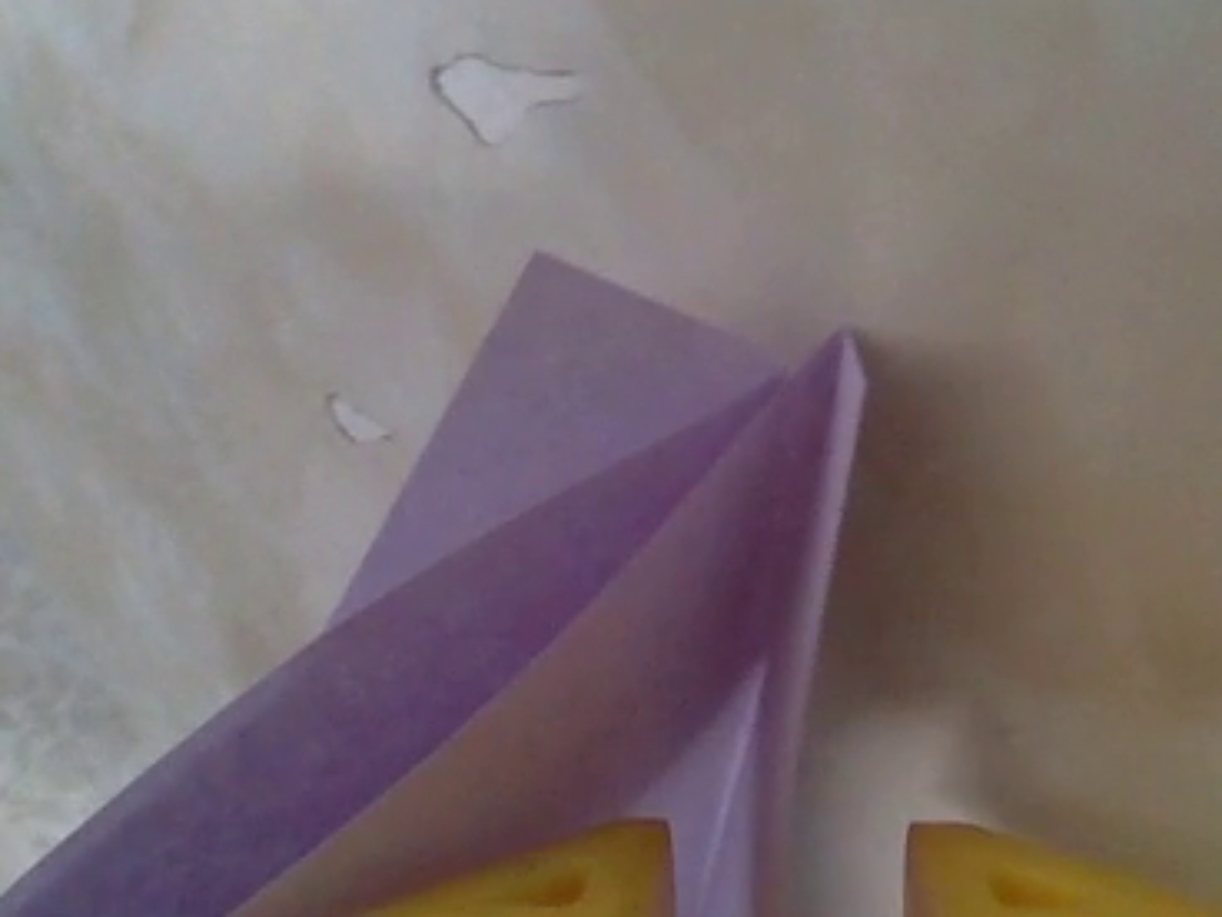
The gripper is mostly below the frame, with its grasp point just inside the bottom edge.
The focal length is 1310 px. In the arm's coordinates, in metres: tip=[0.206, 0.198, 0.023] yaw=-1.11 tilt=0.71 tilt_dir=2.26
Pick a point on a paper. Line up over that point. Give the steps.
Paper: pixel (655, 503)
Going straight down, the gripper lands at: (910, 763)
Offset right in the image ≈ -0.023 m
Offset up in the image ≈ 0.017 m
Image right, in the arm's axes = (cos(yaw), sin(yaw)) = (cos(-1.11), sin(-1.11)) = (0.445, -0.896)
Image up, in the arm's axes = (-sin(yaw), cos(yaw)) = (0.896, 0.445)
Move = offset right * image right + offset up * image up = -0.023 * (0.445, -0.896) + 0.017 * (0.896, 0.445) = (0.005, 0.028) m
Target = tip + move = (0.206, 0.198) + (0.005, 0.028) = (0.211, 0.226) m
Length of the move = sqrt(0.005^2 + 0.028^2) = 0.028 m
Lined up already (within 0.02 m)? 0.028 >= 0.02, so no
